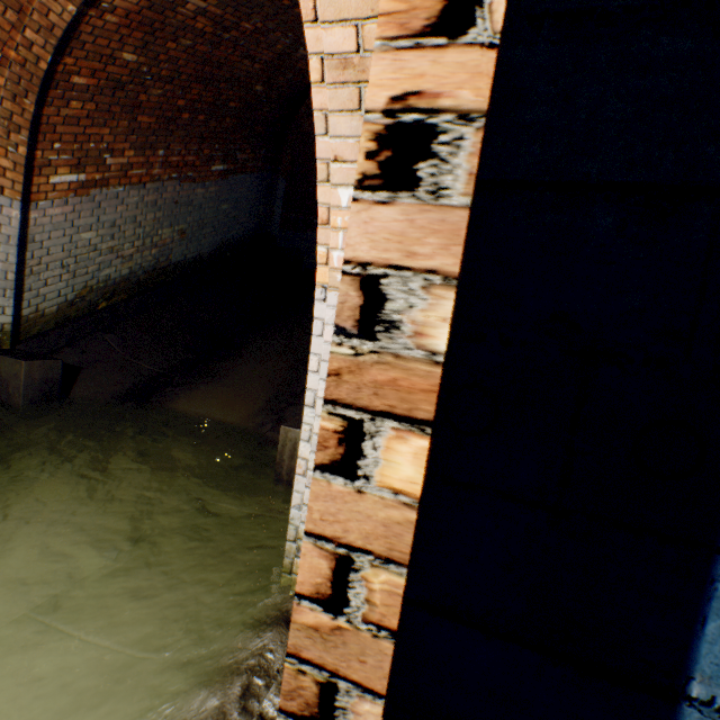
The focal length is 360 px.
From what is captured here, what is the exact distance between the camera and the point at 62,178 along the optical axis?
4250 millimetres

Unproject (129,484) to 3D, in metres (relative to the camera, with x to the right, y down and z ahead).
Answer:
(-2.04, 1.10, 3.19)

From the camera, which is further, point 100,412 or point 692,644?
point 100,412

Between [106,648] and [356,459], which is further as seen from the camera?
[106,648]

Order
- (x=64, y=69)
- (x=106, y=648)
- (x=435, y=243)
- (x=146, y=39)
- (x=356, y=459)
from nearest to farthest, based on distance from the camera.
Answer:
(x=435, y=243) < (x=356, y=459) < (x=106, y=648) < (x=64, y=69) < (x=146, y=39)

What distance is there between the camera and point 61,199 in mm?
4289

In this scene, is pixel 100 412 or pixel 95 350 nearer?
pixel 100 412

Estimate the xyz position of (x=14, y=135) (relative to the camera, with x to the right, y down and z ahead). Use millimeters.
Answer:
(-3433, -2227, 3572)

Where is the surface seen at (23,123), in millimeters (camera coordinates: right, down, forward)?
(-3376, -2373, 3607)

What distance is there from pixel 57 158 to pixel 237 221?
3395 mm

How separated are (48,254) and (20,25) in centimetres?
215

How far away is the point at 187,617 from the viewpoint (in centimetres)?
172

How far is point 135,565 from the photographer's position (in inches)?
82.7

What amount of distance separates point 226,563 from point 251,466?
3.67 ft

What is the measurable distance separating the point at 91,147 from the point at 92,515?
14.4 ft

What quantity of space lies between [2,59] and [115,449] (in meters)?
3.83

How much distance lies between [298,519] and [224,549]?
93 centimetres

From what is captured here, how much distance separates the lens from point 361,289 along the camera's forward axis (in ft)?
1.83

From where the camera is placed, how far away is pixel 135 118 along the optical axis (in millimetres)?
4859

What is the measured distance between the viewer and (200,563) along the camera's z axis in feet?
7.06

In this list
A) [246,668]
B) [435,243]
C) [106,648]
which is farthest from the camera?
[106,648]

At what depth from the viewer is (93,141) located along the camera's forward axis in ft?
14.7

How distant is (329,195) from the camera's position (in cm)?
143
